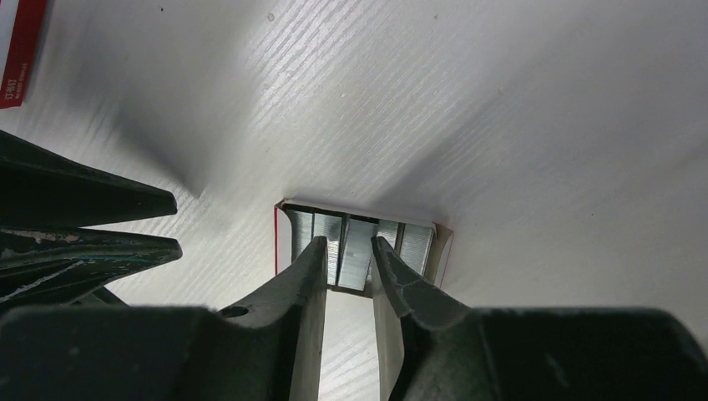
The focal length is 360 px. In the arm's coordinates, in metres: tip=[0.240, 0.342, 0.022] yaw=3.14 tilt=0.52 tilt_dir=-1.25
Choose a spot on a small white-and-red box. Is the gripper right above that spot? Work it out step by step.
Small white-and-red box: pixel (18, 27)
Where the gripper would land: (352, 231)
Error right in the picture ≈ -0.135 m
Error up in the picture ≈ 0.083 m
Picture right, in the arm's axes = (cos(yaw), sin(yaw)) = (cos(3.14), sin(3.14)) = (-1.000, 0.002)
Picture up, in the arm's axes = (-sin(yaw), cos(yaw)) = (-0.002, -1.000)
Move = error right × picture right + error up × picture up = -0.135 × (-1.000, 0.002) + 0.083 × (-0.002, -1.000) = (0.135, -0.083) m
Target = tip + move = (0.240, 0.342) + (0.135, -0.083) = (0.375, 0.259) m
Length of the move = √(0.135² + (-0.083)²) = 0.158 m
Lined up (within 0.02 m)? 0.158 ≥ 0.02, so no
